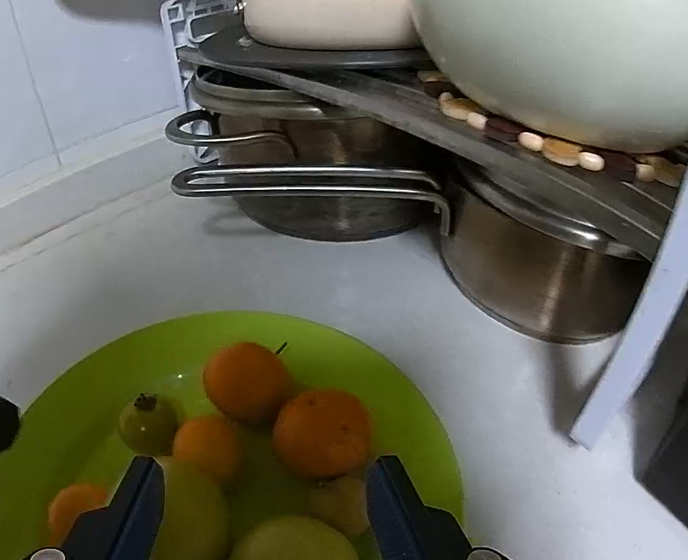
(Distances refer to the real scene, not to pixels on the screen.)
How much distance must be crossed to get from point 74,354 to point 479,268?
9.82 inches

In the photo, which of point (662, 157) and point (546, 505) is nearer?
point (662, 157)

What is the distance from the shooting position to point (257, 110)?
10.86 inches

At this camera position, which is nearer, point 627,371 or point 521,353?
point 627,371

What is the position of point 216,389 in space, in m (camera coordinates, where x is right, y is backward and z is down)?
(-0.056, -0.208, 0.049)

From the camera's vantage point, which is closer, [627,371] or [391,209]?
[627,371]

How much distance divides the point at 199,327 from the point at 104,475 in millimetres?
95

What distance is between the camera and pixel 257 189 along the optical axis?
0.27m

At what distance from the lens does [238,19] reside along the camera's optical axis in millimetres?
368

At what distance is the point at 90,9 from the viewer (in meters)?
0.32

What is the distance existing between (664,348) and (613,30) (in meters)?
0.22

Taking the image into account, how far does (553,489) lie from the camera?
0.660 ft

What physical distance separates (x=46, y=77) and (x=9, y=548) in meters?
0.35

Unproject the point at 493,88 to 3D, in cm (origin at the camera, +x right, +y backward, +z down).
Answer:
(6.1, -17.8, -7.6)

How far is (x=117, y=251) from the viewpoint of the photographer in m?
0.35

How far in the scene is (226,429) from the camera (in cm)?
19.4

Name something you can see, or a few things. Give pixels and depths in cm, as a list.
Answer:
- orange (246, 380): 20.8 cm

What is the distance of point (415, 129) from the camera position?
210mm
